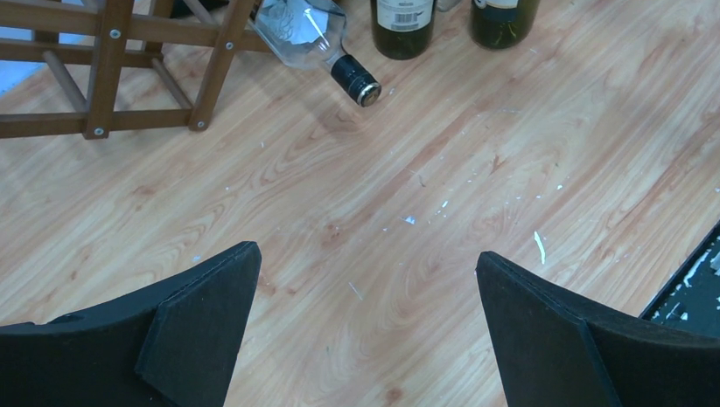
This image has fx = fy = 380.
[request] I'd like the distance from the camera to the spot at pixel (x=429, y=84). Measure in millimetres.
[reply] 451 mm.
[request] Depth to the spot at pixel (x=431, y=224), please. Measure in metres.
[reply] 0.401 m.
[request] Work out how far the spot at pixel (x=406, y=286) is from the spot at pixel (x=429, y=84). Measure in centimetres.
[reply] 24.1 cm.
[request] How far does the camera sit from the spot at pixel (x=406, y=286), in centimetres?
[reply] 38.3 cm.
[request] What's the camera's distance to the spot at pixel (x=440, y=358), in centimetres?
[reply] 36.1 cm.
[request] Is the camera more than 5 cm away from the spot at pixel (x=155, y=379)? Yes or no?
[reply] Yes.
